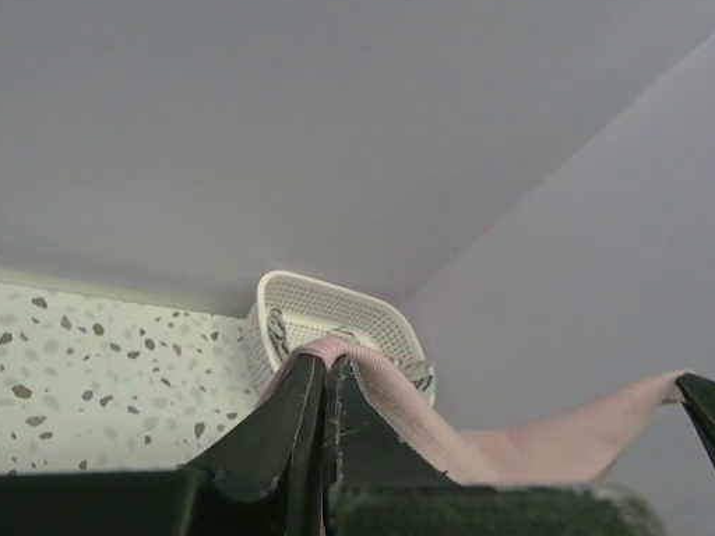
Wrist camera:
Depth to the point at (16, 193), please. Tell me briefly.
The camera is separated from the point at (16, 193) by 61.3 centimeters.
Depth to the point at (703, 221), please. Tell me briefly.
The camera is separated from the point at (703, 221) by 74.2 centimeters.
Depth to the point at (535, 391), please. Tell me briefly.
The camera is separated from the point at (535, 391) by 87.4 centimeters.
Depth to the point at (455, 503), please. Tell me briefly.
The camera is separated from the point at (455, 503) by 3.2 centimeters.
Depth to the point at (78, 292), please. Tell me briefly.
The camera is separated from the point at (78, 292) by 73.5 centimeters.
Depth to the point at (108, 288), please. Tell me briefly.
The camera is separated from the point at (108, 288) by 76.7 centimeters.
So how far away from us is the point at (253, 131) in this picture? Tell me briefly.
Looking through the camera, the point at (253, 131) is about 65.5 centimeters away.
